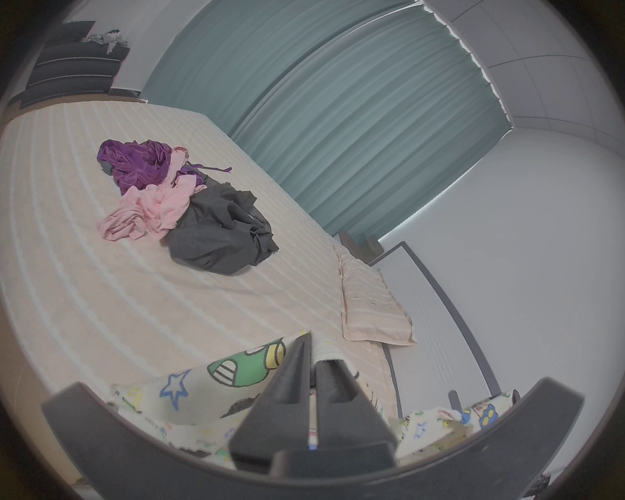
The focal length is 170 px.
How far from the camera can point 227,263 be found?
408 millimetres

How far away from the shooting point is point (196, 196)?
0.39 metres

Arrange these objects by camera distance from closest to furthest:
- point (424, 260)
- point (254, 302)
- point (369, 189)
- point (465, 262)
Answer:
point (254, 302), point (465, 262), point (424, 260), point (369, 189)

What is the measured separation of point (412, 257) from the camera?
1.18 m

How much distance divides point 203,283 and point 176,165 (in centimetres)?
40.5

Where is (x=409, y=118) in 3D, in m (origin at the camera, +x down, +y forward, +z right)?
(-1.165, 1.115, 0.855)

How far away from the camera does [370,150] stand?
1.31 meters

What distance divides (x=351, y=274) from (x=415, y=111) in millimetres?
1530

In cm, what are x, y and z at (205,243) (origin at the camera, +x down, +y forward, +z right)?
(-1.4, 34.1, -24.0)

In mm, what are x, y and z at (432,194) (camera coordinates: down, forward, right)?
(-570, 1460, 1240)

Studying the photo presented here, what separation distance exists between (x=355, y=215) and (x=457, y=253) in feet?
3.27

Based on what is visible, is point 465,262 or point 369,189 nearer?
point 465,262

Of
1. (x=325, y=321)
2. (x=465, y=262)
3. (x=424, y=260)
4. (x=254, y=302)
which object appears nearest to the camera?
(x=254, y=302)

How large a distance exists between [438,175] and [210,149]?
75.80 inches

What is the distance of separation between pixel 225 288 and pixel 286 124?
1463 millimetres

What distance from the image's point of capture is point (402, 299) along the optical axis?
38.65 inches

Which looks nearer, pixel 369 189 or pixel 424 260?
pixel 424 260

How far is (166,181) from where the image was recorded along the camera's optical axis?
15.14 inches

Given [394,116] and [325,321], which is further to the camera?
[394,116]

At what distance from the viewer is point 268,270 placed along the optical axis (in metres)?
0.57

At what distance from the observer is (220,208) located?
1.382 ft

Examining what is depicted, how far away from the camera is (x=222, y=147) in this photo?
2.907 ft

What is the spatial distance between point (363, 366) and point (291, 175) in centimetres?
151.4
